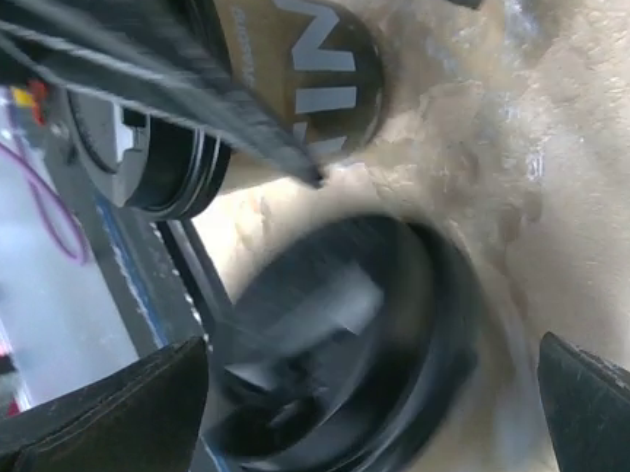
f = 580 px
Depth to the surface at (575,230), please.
It's roughly 18.6 centimeters from the lens.

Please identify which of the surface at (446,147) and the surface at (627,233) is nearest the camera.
Should be the surface at (627,233).

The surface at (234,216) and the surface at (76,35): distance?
Around 22.0 centimeters, point to point.

